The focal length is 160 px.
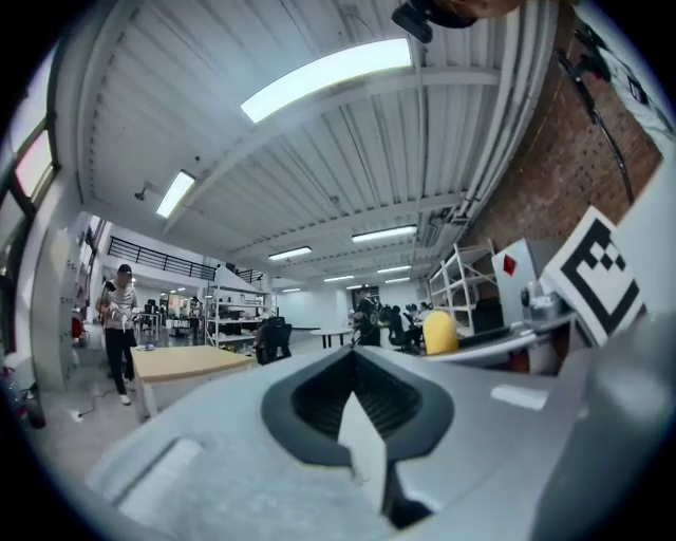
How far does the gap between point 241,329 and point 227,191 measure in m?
3.28

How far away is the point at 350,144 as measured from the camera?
137.1 cm

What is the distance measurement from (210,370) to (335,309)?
4.03 meters

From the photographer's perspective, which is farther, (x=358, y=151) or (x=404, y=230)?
(x=404, y=230)

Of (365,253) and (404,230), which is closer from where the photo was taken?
(404,230)

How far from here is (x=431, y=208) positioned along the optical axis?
7.250 feet

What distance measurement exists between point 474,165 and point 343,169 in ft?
5.64

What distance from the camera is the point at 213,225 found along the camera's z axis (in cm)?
245.4

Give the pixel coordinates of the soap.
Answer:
(438, 333)

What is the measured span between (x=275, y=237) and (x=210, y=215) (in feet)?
4.31

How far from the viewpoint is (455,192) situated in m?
2.06

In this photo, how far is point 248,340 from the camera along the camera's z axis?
3.44 m

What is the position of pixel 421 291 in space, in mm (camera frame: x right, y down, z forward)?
(2392, 681, 4501)

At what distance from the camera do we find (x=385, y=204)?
2407mm

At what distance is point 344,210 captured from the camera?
2.53m

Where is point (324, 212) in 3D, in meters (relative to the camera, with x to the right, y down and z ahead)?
(-0.300, -0.927, 2.542)

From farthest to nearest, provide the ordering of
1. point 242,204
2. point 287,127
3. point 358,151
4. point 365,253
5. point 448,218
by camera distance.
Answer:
point 365,253
point 448,218
point 242,204
point 358,151
point 287,127

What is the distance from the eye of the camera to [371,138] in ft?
4.31
